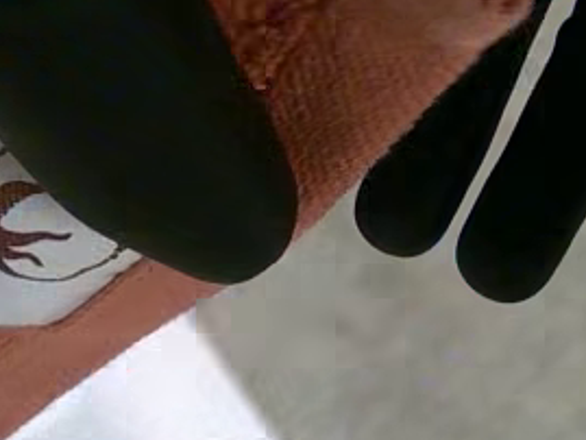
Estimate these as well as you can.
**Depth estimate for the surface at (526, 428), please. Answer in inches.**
Around 25.1 inches.

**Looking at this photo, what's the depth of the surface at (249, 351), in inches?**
Around 28.1 inches.

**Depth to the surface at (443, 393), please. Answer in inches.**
Around 25.9 inches.

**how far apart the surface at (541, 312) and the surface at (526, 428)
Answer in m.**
Around 0.092 metres.

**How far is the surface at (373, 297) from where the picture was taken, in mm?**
Around 672 millimetres.

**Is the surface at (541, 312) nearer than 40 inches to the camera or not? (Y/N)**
Y.

